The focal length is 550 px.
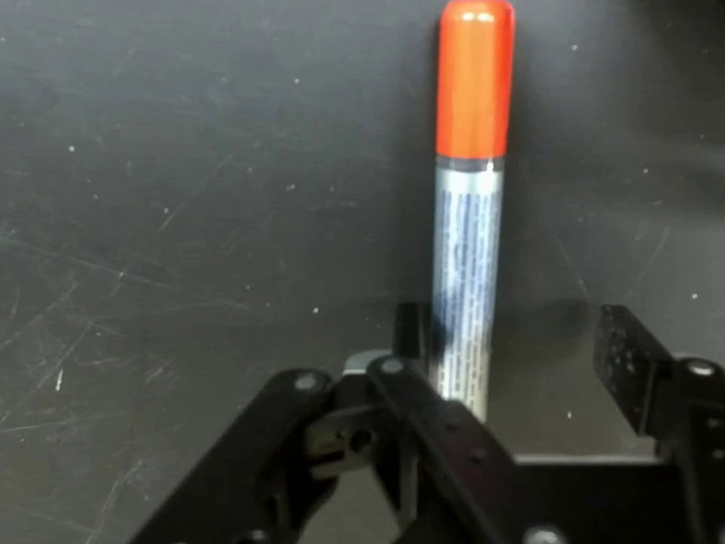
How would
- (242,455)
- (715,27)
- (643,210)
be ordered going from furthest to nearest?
(643,210) > (715,27) > (242,455)

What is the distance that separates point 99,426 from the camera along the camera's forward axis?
0.20 m

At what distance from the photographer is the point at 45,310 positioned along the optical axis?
0.18 metres

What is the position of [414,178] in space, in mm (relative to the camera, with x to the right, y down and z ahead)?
(15, -27, 157)

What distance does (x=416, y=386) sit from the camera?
0.12 m

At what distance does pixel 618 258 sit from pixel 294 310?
0.332ft

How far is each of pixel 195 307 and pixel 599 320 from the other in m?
0.12

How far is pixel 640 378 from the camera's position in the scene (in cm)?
13.0

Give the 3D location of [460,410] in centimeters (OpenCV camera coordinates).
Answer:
(1.8, 2.5, 9.9)

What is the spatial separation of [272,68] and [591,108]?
8.6 cm

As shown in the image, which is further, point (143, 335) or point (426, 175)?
point (143, 335)

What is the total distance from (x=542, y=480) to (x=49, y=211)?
0.16 m

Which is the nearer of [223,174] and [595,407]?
[223,174]

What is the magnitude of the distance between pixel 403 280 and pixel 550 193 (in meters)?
0.05

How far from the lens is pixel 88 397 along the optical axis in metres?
0.20

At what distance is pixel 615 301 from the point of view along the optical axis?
6.59 inches

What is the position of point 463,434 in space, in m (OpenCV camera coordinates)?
(0.017, 0.027, 0.092)

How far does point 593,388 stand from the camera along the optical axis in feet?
0.59

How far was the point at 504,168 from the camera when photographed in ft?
0.51

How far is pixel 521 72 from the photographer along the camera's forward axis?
0.471 feet

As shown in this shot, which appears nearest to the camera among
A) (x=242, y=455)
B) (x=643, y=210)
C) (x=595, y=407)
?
(x=242, y=455)

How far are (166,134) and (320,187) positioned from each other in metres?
0.04
